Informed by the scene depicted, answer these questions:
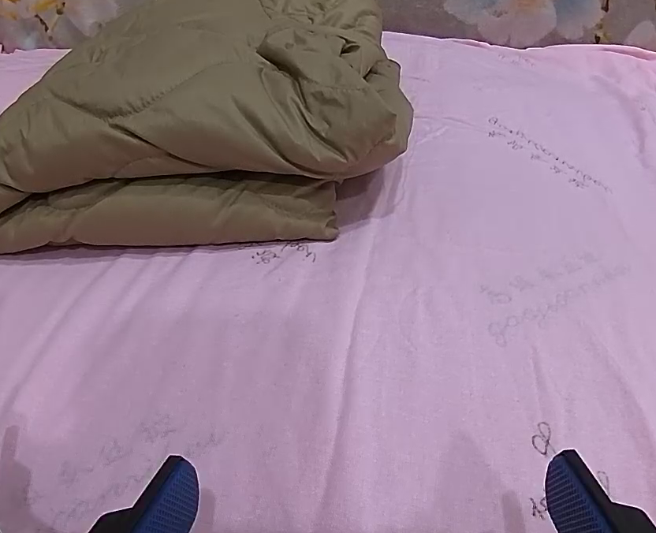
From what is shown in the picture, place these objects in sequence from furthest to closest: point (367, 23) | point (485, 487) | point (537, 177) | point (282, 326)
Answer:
1. point (367, 23)
2. point (537, 177)
3. point (282, 326)
4. point (485, 487)

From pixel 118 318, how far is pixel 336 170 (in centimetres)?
11.9

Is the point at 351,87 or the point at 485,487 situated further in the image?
the point at 351,87

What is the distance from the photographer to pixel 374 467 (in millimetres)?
143

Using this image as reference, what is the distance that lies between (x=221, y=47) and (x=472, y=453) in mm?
226

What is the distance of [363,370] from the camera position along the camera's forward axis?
0.578ft

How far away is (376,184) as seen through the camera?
0.290m

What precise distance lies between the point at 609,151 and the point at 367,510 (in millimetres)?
339

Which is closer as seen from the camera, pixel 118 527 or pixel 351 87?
pixel 118 527

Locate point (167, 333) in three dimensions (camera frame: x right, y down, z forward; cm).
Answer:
(-6.7, 2.6, 19.5)

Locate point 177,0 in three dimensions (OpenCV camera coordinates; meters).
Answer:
(-0.123, -0.215, 0.337)

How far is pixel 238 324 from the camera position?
7.80 inches

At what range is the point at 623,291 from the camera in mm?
209

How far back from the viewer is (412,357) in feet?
0.592

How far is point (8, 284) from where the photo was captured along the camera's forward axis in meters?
0.230

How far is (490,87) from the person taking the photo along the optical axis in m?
0.417

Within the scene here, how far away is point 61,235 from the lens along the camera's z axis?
9.24 inches

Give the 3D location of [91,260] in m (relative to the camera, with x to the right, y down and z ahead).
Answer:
(-0.127, -0.006, 0.242)

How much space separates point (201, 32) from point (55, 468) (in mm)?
233

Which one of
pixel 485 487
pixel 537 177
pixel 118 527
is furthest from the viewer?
pixel 537 177

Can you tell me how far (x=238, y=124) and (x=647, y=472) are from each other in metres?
0.219

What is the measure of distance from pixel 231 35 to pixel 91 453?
0.723ft

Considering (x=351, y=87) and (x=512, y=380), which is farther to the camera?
(x=351, y=87)
